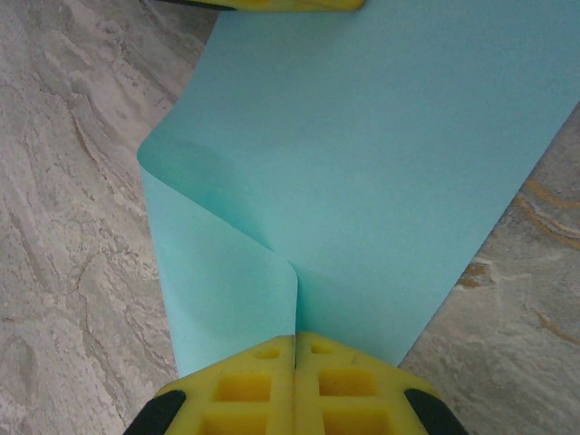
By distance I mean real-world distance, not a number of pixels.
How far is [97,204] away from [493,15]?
139mm

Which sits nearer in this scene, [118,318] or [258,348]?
[258,348]

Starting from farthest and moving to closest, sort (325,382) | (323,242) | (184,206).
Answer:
1. (184,206)
2. (323,242)
3. (325,382)

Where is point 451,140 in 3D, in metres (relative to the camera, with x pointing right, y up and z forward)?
(0.037, 0.018, 0.080)

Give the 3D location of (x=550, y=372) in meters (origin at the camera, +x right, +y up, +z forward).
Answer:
(0.054, -0.032, 0.072)

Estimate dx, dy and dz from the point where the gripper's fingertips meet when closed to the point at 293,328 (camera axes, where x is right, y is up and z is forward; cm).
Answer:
(-0.1, 0.5, 0.3)

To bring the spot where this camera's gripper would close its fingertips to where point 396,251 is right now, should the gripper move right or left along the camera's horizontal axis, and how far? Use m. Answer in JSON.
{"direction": "right", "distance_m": 0.024}

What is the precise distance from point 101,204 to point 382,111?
10.8cm

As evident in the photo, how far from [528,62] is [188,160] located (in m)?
0.10

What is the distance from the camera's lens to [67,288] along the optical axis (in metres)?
0.14

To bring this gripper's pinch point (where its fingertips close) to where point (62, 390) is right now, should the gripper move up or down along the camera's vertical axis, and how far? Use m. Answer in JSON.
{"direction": "down", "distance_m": 0.035}

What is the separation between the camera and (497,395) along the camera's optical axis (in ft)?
0.25

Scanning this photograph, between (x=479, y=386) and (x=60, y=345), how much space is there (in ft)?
0.50

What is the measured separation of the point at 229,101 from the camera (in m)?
0.11

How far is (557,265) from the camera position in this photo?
7.2cm

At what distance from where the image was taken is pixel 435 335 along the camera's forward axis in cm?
8.2

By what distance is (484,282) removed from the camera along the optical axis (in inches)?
3.07

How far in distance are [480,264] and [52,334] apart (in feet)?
0.54

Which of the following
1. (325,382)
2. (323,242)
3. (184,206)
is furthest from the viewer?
(184,206)

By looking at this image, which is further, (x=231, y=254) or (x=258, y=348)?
(x=231, y=254)

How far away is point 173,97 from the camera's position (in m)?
0.12

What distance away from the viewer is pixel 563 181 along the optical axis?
0.07 metres

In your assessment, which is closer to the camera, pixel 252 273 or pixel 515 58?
pixel 515 58

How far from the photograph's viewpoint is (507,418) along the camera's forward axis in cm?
7.5

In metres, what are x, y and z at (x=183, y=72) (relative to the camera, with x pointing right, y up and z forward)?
(-0.036, 0.049, 0.118)

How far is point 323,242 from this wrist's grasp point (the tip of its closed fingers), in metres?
0.03

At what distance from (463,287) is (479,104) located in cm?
4.1
